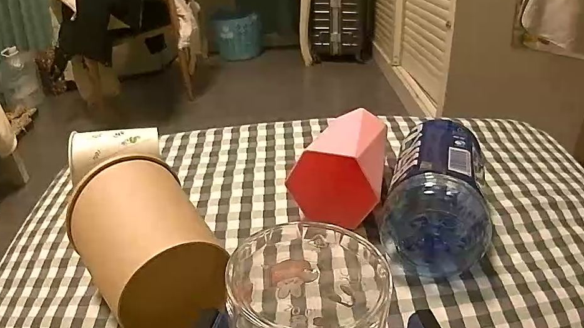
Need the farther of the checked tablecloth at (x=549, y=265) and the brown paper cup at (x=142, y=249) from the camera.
The checked tablecloth
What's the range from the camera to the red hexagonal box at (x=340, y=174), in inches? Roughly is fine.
10 in
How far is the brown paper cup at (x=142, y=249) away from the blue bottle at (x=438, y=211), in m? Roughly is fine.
0.16 m
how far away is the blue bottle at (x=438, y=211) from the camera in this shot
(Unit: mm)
220 mm
